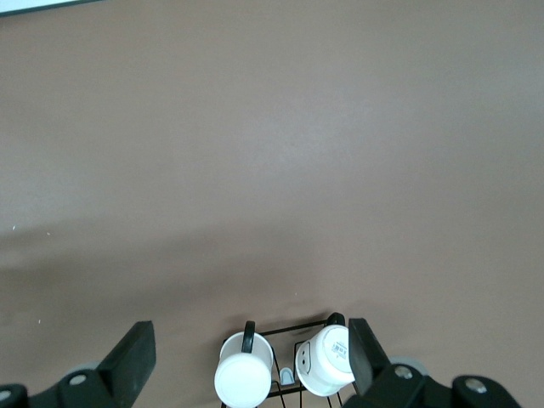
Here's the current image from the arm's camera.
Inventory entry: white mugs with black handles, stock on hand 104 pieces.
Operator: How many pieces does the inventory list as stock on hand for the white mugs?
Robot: The inventory lists 104 pieces on hand.
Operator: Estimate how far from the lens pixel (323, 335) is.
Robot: 52.6 cm
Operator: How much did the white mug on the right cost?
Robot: The photo doesn't show its price, so I can't tell.
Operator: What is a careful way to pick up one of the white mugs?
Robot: Grip it gently by its handle
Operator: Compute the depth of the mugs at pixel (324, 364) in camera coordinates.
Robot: 50.3 cm
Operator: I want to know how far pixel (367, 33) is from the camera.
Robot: 59.8 cm
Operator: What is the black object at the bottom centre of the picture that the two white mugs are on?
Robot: A wire rack
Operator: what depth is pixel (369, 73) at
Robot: 60.5 cm
